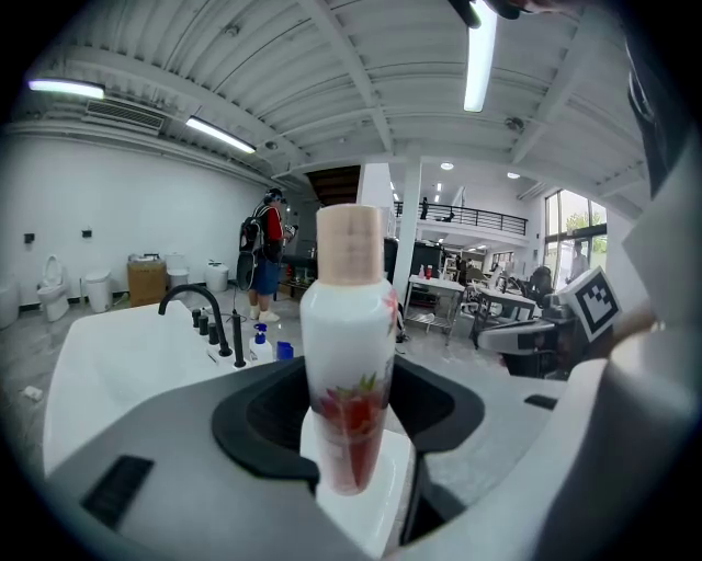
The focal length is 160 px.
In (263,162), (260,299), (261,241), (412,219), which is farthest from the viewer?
(263,162)

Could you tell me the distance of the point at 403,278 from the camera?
7.754 ft

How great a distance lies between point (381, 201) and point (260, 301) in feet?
11.35

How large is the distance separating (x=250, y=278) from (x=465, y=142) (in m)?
3.50

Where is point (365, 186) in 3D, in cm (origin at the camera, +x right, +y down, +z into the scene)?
(26.9, -172.2, 284.2)

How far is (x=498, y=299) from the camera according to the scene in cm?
168.9

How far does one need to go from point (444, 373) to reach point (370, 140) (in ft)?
11.13

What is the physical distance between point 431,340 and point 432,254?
1.30 m

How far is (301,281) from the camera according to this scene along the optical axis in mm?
2865

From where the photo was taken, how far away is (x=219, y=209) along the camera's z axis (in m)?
2.80

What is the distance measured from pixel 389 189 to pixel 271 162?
3.12 m

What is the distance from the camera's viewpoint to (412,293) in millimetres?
2545

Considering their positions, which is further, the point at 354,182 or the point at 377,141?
the point at 354,182

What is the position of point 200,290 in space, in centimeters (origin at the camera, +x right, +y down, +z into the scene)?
(-52.9, 4.2, 46.1)

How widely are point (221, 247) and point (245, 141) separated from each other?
2.20 meters

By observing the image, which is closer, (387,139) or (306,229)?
(387,139)

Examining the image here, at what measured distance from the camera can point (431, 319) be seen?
215.6 centimetres

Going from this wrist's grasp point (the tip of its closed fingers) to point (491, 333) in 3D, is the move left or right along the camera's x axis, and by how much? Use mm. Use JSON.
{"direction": "right", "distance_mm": 169}

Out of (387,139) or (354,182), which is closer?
(387,139)

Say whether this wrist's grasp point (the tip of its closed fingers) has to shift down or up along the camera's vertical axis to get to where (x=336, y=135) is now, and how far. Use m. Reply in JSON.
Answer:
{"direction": "up", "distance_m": 2.407}

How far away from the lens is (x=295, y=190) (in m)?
3.99

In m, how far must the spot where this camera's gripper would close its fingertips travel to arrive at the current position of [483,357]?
2.42

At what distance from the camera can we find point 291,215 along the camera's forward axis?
4641 millimetres

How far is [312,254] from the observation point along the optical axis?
2.90 m

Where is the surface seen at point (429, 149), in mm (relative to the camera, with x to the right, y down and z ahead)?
(1198, -1996, 2022)

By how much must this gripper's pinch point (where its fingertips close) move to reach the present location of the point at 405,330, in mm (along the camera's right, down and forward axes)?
(779, 698, 2186)

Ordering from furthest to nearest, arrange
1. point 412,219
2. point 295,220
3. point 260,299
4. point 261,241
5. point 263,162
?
point 295,220 > point 263,162 > point 412,219 > point 260,299 > point 261,241
